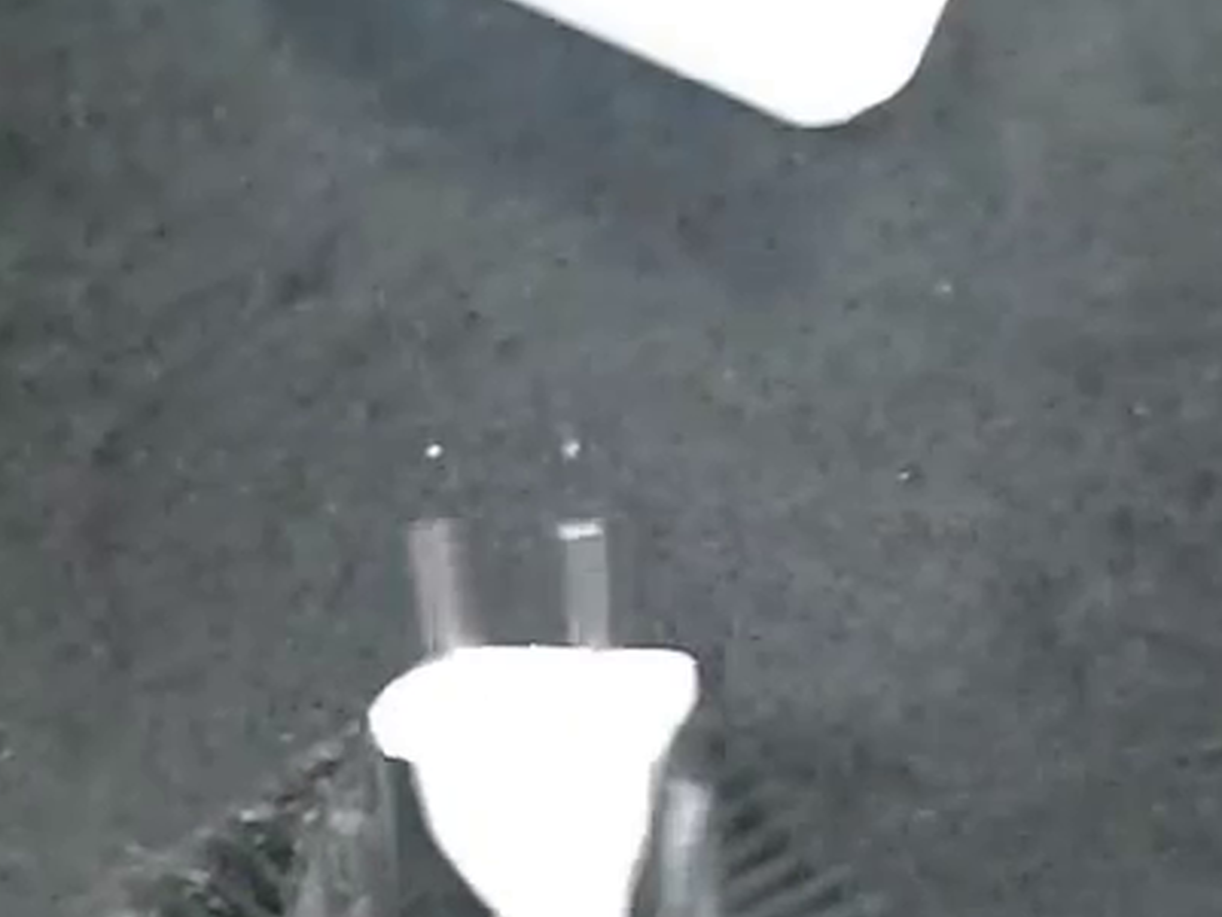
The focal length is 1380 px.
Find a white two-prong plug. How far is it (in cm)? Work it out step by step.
Location: (534, 744)
Endpoints: (387, 755), (653, 806)
Apparent size = sqrt((653 - 387)**2 + (806 - 755)**2) = 271 px
Actual size ~ 2.4 cm
Depth = focal length * actual size / apparent size = 1380 * 2.4 / 271 = 12.2 cm
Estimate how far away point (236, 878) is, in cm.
10.6
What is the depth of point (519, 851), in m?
0.116
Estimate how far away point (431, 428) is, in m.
0.118
